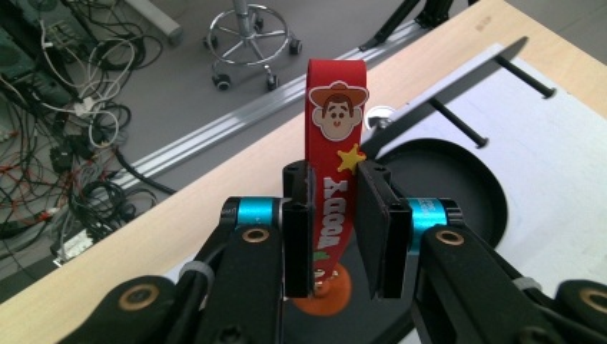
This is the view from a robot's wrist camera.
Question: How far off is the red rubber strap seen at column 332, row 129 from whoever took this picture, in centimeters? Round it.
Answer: It's about 11 cm away.

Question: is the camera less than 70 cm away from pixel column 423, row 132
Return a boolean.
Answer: True

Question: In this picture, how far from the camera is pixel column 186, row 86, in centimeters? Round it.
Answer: Depth: 125 cm.

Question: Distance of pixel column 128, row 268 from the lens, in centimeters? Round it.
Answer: Maybe 36 cm.

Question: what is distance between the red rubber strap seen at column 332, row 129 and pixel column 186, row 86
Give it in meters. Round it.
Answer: Looks like 1.28 m.

